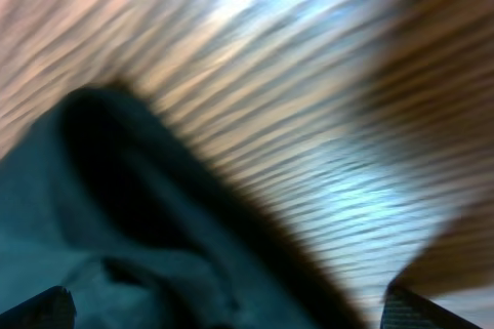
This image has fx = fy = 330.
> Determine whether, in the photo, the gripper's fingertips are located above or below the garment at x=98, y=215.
Below
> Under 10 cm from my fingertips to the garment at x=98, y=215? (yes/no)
Yes
